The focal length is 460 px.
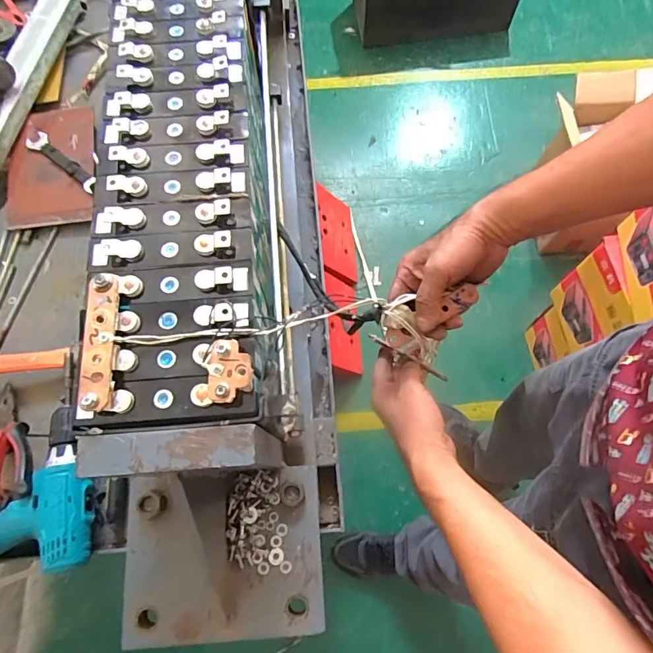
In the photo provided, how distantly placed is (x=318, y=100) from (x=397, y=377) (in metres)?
1.408

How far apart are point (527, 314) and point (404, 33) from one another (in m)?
1.112

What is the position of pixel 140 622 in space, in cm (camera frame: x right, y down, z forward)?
(-18.5, 29.5, 45.8)

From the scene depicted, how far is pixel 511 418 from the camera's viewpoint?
86.5 centimetres

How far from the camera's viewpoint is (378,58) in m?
1.729

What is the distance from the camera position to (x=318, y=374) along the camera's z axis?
636 millimetres

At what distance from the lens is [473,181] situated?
158.5cm

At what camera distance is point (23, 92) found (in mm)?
741

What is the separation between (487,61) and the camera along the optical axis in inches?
68.39

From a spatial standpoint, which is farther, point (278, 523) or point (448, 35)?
point (448, 35)

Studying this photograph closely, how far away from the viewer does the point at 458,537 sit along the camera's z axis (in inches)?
14.56

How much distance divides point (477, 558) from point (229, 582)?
25.2 centimetres

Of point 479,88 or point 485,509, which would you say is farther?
point 479,88

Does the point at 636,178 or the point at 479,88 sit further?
the point at 479,88

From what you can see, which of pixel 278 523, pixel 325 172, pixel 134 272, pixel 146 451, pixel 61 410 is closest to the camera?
pixel 146 451

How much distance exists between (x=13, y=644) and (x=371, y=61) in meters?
2.107

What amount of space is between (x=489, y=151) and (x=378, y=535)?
4.280 ft

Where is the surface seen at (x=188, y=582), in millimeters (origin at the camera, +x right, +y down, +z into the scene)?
(-140, 260, 467)

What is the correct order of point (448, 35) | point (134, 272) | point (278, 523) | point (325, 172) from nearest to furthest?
point (134, 272) < point (278, 523) < point (325, 172) < point (448, 35)

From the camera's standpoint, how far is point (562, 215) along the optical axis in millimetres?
405

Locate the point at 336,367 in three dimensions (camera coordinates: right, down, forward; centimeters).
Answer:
(2.7, 11.5, 128.2)

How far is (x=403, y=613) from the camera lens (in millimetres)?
1140

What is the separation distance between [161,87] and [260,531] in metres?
0.450
